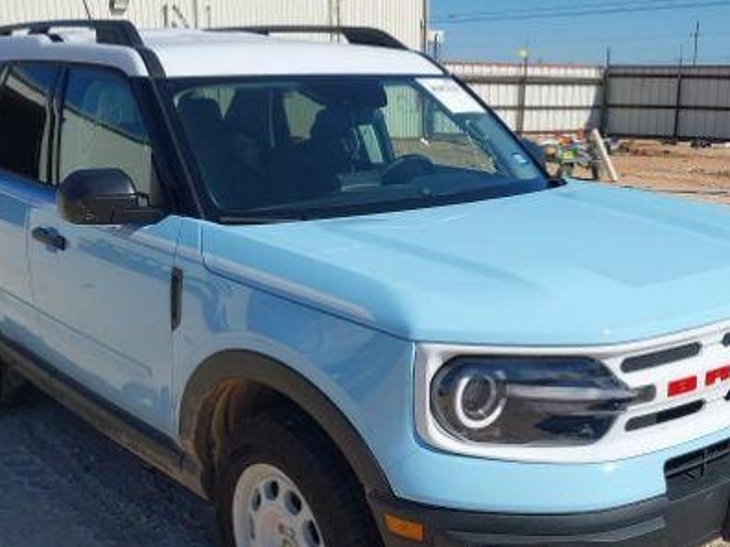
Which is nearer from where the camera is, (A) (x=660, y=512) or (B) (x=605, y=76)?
(A) (x=660, y=512)

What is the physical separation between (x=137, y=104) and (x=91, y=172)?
41 centimetres

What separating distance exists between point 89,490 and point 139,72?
1989 millimetres

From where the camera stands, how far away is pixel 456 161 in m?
4.22

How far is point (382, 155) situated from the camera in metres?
3.97

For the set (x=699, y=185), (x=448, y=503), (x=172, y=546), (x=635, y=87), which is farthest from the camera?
(x=635, y=87)

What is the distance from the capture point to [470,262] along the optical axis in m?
2.86

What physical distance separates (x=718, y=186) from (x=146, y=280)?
16.6m

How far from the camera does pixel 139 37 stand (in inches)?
157

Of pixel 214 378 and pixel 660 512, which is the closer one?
pixel 660 512

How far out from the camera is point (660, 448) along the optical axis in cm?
257

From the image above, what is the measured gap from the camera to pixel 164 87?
3677 mm

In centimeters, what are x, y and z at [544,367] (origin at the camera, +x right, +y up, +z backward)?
(46, -24, -249)

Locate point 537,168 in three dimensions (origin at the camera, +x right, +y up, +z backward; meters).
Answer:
(0.78, 0.47, -4.43)

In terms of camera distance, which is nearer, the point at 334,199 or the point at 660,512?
the point at 660,512

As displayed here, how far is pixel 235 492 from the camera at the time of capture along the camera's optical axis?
324 centimetres

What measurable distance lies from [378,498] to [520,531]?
39 cm

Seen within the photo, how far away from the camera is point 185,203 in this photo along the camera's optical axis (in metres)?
3.41

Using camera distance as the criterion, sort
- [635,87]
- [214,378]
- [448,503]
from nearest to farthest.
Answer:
[448,503] < [214,378] < [635,87]

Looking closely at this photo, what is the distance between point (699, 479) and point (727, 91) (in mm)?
30152

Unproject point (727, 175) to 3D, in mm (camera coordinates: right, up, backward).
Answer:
(7637, 2057, -20588)

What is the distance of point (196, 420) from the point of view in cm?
336

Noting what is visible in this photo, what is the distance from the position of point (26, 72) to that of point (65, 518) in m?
2.09
